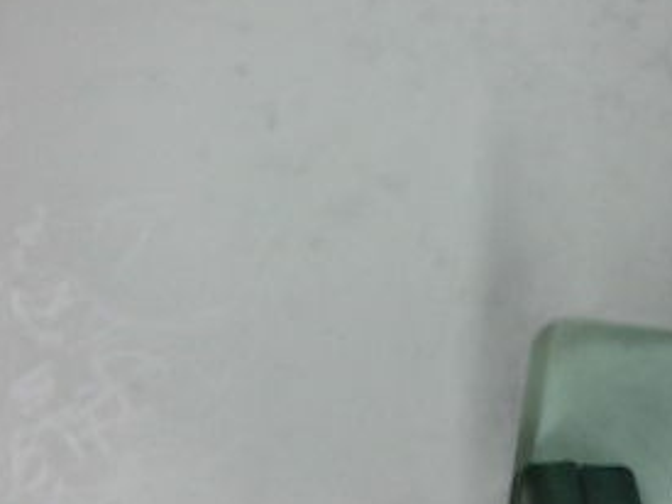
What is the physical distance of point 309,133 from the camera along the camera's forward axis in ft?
0.474

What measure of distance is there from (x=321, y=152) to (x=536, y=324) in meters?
0.035

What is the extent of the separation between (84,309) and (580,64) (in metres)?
0.072

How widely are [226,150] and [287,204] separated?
1.0 centimetres

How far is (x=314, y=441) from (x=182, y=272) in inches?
1.10

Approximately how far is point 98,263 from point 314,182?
3.0 cm

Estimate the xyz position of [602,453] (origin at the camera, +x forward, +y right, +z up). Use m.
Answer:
(0.153, 0.036, -0.027)

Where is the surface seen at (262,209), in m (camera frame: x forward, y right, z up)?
(0.148, -0.009, 0.006)

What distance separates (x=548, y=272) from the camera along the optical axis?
144 mm

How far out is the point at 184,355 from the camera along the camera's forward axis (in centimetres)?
15.4

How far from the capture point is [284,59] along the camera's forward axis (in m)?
0.143

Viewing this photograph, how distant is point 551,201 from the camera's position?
0.141 metres

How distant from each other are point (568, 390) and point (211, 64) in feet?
0.207

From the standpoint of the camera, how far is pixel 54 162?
0.152 metres

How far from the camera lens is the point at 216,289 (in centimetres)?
15.1

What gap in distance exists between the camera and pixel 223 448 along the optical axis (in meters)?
0.157

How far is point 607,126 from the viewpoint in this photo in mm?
138

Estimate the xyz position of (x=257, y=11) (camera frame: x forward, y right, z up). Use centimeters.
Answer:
(14.3, -1.0, 3.0)
